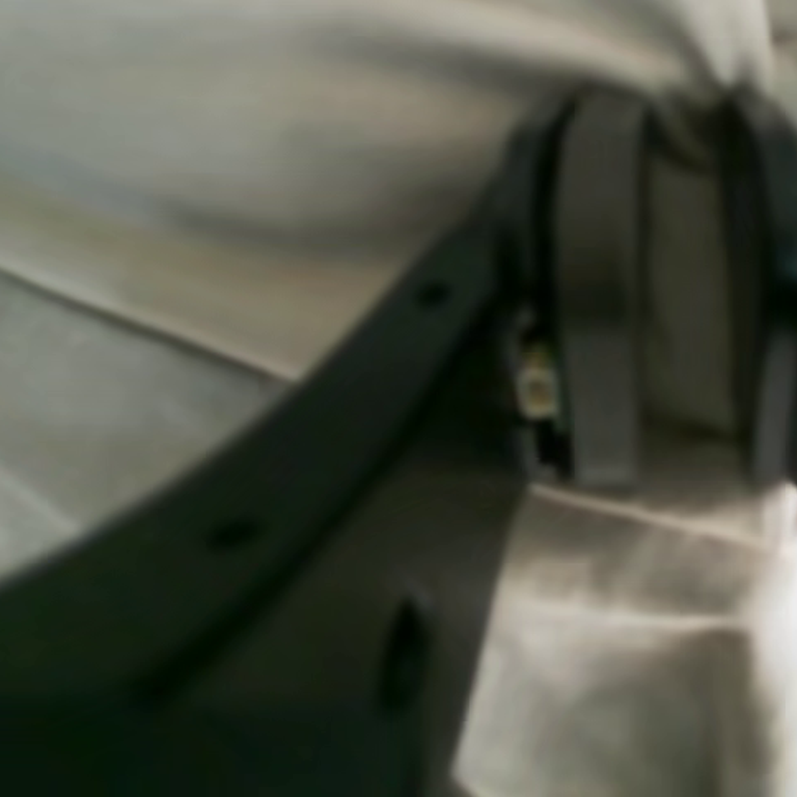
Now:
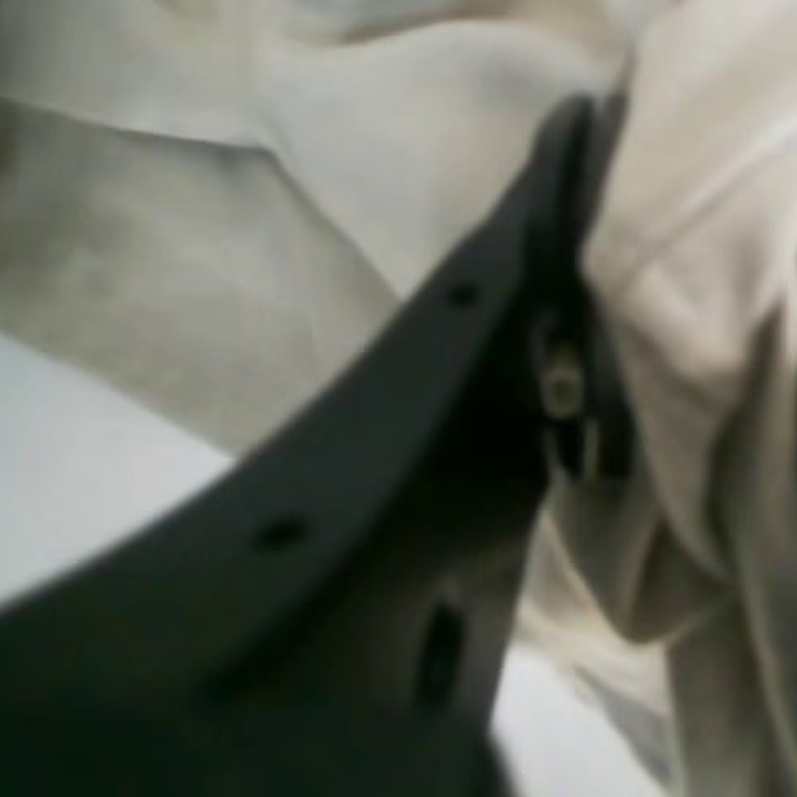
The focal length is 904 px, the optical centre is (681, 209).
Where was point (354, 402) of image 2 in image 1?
on the gripper
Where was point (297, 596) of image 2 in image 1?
on the gripper
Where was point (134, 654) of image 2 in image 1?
on the gripper
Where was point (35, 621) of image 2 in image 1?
on the gripper
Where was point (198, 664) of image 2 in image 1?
on the gripper
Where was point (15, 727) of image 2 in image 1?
on the gripper
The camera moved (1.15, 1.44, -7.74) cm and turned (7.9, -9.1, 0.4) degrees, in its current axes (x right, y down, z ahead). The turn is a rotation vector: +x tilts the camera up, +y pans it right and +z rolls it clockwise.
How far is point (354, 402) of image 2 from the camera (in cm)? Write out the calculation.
Match in image 1: it moves with the camera, so can't triangulate
Estimated depth ≈ 7.0 cm
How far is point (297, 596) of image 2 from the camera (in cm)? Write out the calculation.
Match in image 1: it moves with the camera, so can't triangulate
Estimated depth ≈ 5.3 cm
